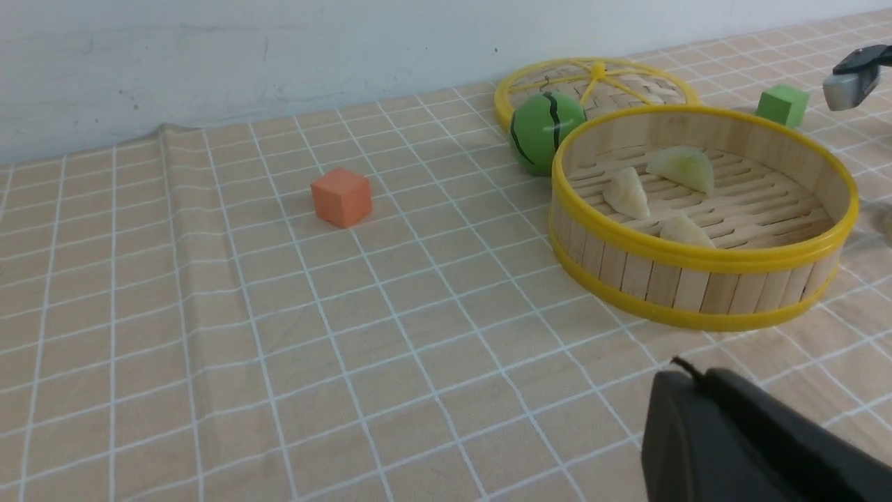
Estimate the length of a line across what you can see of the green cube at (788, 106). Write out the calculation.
Real size ≈ 4.6 cm
Edge pixels: (761, 97), (805, 112)
Apparent size = √((805 - 761)² + (112 - 97)²) = 46 px
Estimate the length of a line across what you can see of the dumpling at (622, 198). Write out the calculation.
Real size ≈ 2.9 cm
Edge pixels: (608, 204), (643, 190)
Apparent size = √((643 - 608)² + (204 - 190)²) = 38 px
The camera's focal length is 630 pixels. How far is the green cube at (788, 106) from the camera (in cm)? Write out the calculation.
Depth = focal length × real size / apparent size = 630 × 4.6 / 46 = 63.0 cm
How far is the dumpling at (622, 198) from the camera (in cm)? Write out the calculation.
Depth = focal length × real size / apparent size = 630 × 2.9 / 38 = 48.1 cm
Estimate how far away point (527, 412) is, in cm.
39.4
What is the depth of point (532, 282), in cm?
49.3
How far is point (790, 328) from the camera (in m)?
0.451
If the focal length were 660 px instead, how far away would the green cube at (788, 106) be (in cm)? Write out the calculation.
Depth = focal length × real size / apparent size = 660 × 4.6 / 46 = 66.0 cm
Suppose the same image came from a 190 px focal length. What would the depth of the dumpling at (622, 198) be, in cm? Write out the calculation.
Depth = focal length × real size / apparent size = 190 × 2.9 / 38 = 14.5 cm
